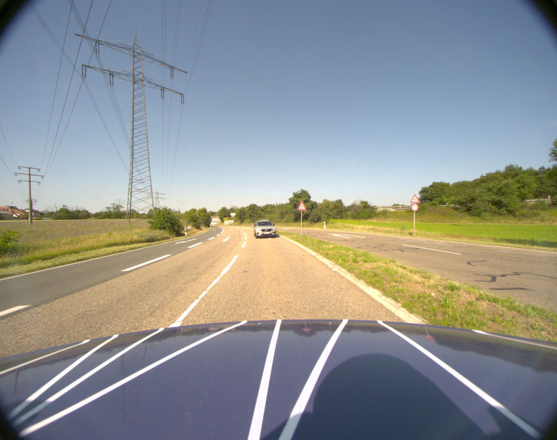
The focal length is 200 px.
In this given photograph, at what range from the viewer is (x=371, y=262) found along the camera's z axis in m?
6.26

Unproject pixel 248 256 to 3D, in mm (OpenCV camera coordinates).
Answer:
(-1493, 1635, 9365)

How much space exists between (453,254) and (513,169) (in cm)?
9616

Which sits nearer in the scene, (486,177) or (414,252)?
(414,252)

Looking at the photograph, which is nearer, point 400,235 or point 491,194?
point 400,235

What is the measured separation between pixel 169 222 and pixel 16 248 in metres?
15.9

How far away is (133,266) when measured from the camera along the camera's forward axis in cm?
793

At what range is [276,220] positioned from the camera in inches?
2400

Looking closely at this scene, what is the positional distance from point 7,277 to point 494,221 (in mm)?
56069

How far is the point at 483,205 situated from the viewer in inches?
1590

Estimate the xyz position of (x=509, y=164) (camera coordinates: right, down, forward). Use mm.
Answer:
(80303, -20035, 68215)

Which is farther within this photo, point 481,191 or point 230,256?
point 481,191

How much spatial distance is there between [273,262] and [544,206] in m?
59.1

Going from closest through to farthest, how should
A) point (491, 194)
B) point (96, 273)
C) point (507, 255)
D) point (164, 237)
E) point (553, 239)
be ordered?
point (96, 273) → point (507, 255) → point (553, 239) → point (164, 237) → point (491, 194)

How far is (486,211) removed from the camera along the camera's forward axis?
40.3m

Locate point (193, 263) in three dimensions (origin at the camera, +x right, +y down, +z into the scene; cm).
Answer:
(-357, 172, 813)

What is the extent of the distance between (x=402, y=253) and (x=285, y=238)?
370 inches

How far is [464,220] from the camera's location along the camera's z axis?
39.1 meters

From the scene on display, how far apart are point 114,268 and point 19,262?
468 cm

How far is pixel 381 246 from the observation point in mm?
10914

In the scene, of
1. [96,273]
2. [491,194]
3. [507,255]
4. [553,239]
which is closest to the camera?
[96,273]

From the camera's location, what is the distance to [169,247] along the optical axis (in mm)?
14274

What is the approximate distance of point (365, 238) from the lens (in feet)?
51.5
